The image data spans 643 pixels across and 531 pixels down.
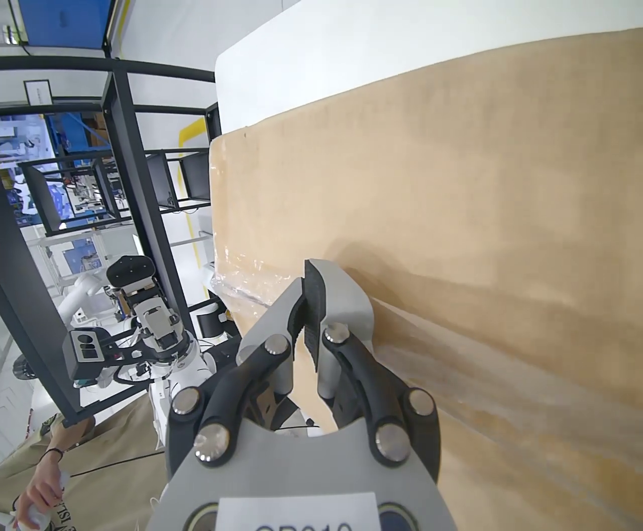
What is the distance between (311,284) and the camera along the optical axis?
0.10 metres

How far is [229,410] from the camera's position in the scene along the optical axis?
0.215 feet

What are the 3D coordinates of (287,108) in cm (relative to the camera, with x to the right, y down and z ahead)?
(-3.3, -24.1, 35.9)

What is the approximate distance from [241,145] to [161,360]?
1.155ft

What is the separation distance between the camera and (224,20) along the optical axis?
1315 millimetres

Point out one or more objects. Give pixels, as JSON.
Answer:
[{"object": "box", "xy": [427, 201]}]

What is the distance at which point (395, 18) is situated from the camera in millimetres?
212

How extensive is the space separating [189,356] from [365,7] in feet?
1.69

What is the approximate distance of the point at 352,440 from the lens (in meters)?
0.06

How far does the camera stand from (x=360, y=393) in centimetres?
6.9

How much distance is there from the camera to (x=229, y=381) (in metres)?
0.07

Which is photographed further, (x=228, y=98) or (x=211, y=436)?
(x=228, y=98)

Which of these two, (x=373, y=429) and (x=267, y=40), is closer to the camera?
(x=373, y=429)

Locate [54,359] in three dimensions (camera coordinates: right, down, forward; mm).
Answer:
(-650, 229, 601)

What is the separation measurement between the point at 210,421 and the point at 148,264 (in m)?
0.36

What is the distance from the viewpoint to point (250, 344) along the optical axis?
0.09 m

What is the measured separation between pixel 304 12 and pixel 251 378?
0.41m

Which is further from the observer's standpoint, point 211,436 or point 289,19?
point 289,19
